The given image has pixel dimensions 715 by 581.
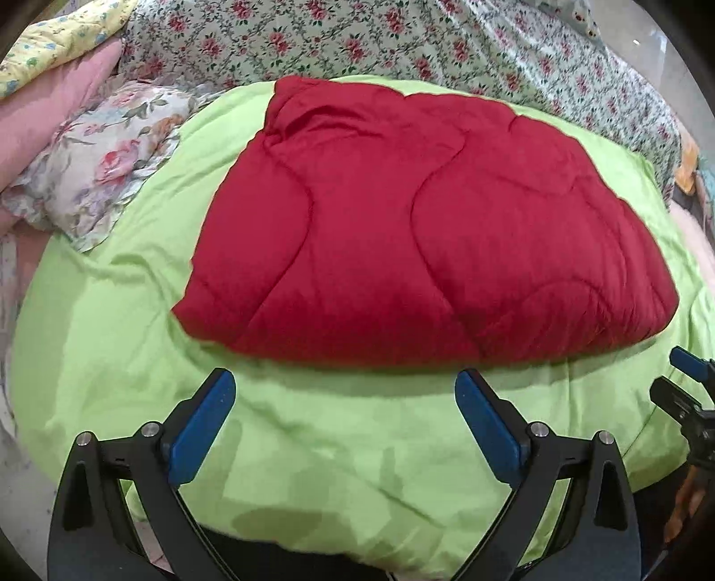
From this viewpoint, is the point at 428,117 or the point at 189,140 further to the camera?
the point at 189,140

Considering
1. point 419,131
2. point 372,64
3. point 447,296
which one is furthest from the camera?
point 372,64

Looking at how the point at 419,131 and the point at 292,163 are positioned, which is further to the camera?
the point at 419,131

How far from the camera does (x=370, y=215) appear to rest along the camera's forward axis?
0.153 meters

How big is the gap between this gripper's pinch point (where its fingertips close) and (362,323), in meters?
0.025

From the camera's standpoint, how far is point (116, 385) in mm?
171

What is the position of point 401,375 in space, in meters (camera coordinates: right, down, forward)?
(0.040, 0.059, 0.190)

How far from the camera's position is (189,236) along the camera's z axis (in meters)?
0.261

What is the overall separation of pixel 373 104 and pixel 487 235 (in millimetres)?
185

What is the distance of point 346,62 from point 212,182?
36.5 cm

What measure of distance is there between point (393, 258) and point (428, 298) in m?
0.028

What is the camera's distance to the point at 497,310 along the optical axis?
139mm

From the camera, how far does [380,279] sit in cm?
14.1

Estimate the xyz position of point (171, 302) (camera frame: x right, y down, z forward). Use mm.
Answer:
(-160, 9, 218)

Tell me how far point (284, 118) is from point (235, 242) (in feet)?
0.545

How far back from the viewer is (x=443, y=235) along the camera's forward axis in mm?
146

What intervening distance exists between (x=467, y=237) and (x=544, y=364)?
15.2cm

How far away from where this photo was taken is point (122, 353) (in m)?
0.190

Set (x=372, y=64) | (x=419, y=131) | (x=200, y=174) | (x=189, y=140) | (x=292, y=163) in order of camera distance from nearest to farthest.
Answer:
(x=292, y=163)
(x=419, y=131)
(x=200, y=174)
(x=189, y=140)
(x=372, y=64)

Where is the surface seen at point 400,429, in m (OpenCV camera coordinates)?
(0.038, 0.095, 0.174)

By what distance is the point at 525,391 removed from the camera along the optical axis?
18.2cm

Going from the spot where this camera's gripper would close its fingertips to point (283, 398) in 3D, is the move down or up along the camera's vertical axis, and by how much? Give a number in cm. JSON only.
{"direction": "down", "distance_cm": 4.0}

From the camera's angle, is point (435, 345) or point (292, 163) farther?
point (292, 163)

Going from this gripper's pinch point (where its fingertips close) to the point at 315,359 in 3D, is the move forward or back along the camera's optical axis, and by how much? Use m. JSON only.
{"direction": "forward", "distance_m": 0.029}

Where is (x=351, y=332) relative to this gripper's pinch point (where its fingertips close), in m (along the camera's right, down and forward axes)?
(0.004, -0.014, 0.016)

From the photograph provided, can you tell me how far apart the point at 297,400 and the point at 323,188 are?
0.144 meters

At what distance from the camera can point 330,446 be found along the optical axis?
0.169m
